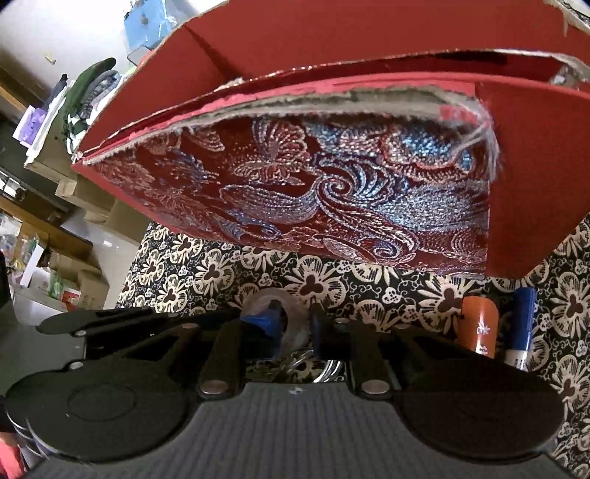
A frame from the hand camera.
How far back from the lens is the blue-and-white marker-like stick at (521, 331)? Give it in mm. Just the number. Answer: 100
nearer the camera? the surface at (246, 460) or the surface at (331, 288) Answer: surface at (246, 460)
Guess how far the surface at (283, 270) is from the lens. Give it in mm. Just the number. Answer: 191
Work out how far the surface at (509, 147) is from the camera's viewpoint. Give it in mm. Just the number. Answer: 48
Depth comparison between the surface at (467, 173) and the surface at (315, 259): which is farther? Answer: surface at (315, 259)
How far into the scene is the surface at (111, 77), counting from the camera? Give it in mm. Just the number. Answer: 516
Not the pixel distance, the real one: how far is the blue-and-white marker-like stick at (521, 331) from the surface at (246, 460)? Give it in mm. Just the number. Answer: 141
